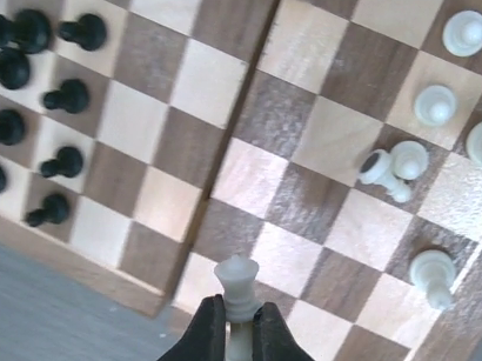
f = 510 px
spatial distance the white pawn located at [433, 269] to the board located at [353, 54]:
9.6 cm
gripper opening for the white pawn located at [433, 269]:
1.8 cm
